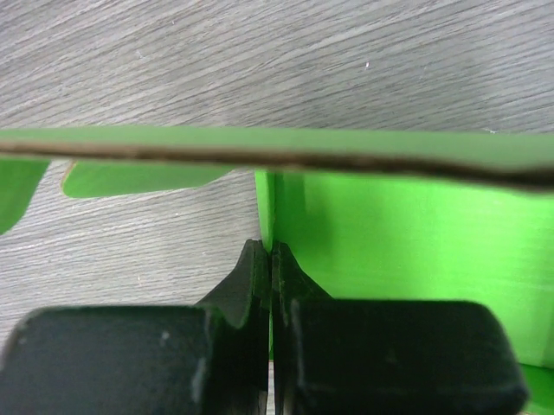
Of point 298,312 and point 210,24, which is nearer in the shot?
point 298,312

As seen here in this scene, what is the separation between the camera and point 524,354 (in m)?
0.135

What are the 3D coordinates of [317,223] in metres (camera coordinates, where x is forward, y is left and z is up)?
(0.146, -0.017, -0.006)

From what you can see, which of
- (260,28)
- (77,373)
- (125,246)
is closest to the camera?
(77,373)

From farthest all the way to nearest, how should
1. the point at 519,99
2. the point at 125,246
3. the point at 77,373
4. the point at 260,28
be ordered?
the point at 125,246, the point at 260,28, the point at 519,99, the point at 77,373

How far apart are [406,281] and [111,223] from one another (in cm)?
14.7

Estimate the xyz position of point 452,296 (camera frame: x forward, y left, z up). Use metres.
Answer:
(0.139, -0.072, -0.036)

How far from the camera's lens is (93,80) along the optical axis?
0.165 meters

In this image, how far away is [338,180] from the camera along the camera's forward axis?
14.0cm

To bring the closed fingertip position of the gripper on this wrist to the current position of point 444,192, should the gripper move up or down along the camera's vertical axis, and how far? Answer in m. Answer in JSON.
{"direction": "up", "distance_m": 0.025}

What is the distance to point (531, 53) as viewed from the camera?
0.115 meters

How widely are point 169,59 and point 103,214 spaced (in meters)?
0.086

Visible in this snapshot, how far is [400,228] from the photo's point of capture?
0.453 feet

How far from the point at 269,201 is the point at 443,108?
0.076 m

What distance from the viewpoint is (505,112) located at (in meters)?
0.120

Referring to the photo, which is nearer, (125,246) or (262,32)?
(262,32)

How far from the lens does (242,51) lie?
14.2 cm

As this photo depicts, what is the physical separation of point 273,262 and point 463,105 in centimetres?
9.0

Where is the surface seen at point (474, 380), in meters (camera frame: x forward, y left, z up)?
(0.030, -0.017, -0.015)

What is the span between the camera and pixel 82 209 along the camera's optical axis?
18.1 centimetres

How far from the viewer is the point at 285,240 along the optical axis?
0.152 metres

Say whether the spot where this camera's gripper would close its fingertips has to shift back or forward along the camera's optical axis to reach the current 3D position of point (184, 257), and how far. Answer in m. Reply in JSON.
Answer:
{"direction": "forward", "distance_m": 0.019}

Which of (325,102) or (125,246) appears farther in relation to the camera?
(125,246)

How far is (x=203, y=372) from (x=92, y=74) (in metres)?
0.176

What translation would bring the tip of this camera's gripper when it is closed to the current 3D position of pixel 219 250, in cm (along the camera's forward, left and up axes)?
(1.3, 2.4, -0.1)

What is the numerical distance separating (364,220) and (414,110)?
4.7cm

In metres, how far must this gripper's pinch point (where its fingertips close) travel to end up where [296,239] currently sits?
0.013
